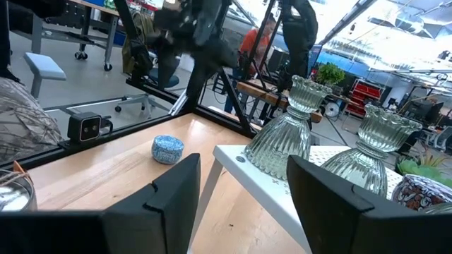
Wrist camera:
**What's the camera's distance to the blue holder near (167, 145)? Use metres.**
0.446m

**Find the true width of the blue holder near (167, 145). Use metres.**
0.060m

